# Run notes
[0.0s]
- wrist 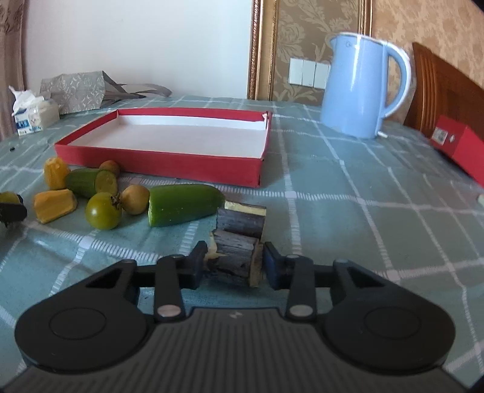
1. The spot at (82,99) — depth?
From the viewpoint of this photo, the spot at (82,99) is 20.4 inches away.
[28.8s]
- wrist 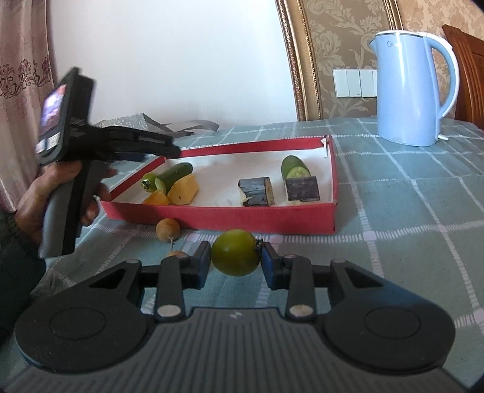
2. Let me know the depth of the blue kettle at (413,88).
The blue kettle at (413,88) has a depth from the camera of 11.5 inches.
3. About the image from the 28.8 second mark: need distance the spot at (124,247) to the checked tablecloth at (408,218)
Going straight from the spot at (124,247) to the checked tablecloth at (408,218) covers 12.6 inches.
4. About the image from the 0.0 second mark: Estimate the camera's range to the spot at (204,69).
Along the camera's viewing axis, the spot at (204,69) is 29.4 inches out.
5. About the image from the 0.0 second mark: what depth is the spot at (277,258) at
Relative to the camera, the spot at (277,258) sits at a depth of 3.9 inches.
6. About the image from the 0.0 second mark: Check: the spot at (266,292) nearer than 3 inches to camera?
no
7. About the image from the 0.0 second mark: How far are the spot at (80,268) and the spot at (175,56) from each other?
A string stretched from the spot at (80,268) to the spot at (175,56) would measure 32.3 inches.
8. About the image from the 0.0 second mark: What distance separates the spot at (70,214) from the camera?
The spot at (70,214) has a depth from the camera of 7.6 inches.
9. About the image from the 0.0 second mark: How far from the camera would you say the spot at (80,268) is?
Measured from the camera, the spot at (80,268) is 5.6 inches away.
